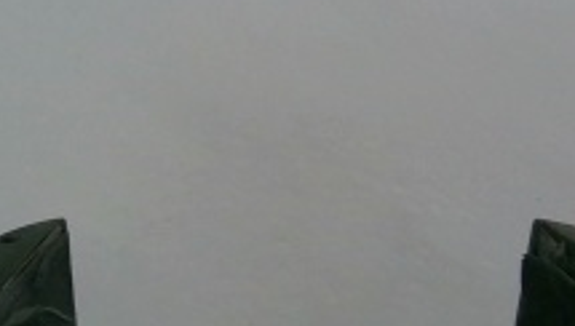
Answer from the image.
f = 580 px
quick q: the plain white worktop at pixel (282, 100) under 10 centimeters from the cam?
Nope

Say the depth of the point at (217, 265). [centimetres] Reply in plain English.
Estimated at 17.2 centimeters.

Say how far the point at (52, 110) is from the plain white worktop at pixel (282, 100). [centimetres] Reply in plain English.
roughly 8.2 centimeters

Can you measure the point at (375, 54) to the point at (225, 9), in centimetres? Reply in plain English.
Roughly 6.3 centimeters in a straight line.

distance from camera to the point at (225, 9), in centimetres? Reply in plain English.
That's 24.0 centimeters.

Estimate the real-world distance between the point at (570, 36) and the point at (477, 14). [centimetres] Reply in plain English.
Around 3.9 centimeters, point to point.

